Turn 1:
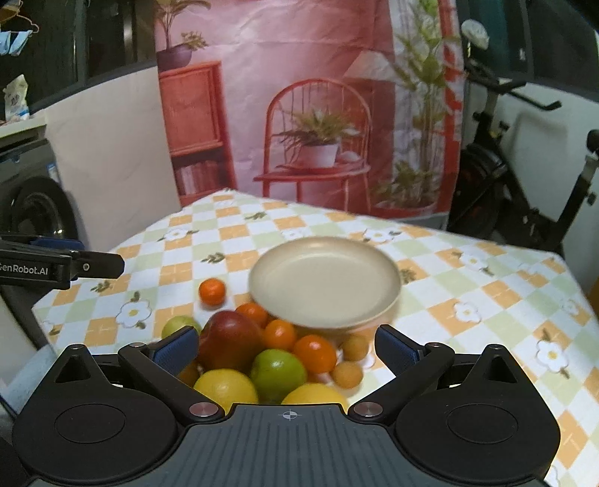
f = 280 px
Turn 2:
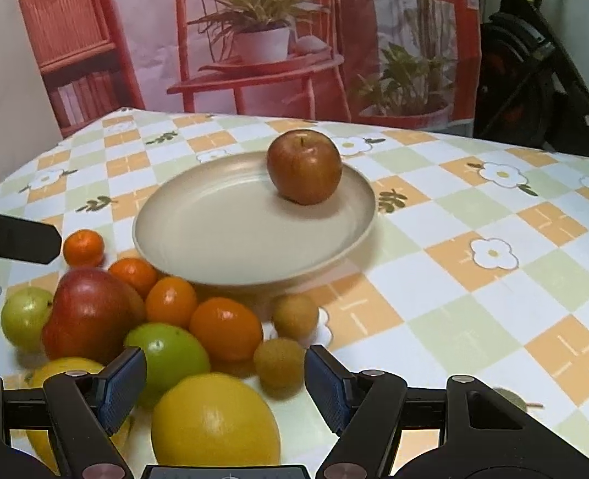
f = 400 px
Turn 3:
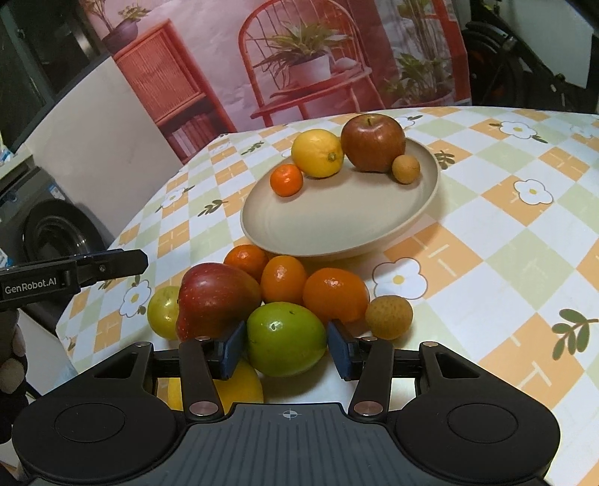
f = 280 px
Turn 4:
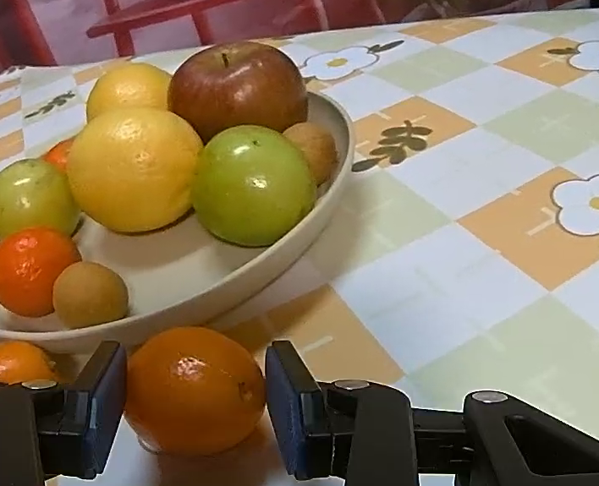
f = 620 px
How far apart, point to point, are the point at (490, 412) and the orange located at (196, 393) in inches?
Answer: ~3 in
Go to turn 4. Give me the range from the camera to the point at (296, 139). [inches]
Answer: ~10 in
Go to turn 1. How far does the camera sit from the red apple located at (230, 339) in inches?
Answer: ~9 in
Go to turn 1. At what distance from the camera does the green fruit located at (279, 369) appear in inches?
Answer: ~9 in
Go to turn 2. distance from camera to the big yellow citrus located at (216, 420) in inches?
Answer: ~6 in
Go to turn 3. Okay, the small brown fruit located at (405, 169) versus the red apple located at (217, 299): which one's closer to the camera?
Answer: the red apple
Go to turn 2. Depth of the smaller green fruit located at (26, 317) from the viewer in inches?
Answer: ~9 in
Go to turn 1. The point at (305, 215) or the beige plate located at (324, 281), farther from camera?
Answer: the point at (305, 215)
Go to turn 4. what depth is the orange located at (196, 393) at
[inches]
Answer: ~5 in
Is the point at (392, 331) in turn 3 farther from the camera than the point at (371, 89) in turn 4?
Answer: nope
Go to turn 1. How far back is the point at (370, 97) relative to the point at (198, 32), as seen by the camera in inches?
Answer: ~10 in
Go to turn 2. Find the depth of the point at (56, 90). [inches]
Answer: ~31 in
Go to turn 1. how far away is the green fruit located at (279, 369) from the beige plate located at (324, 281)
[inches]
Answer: ~7 in
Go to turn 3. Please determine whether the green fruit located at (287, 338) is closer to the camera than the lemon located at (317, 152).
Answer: yep
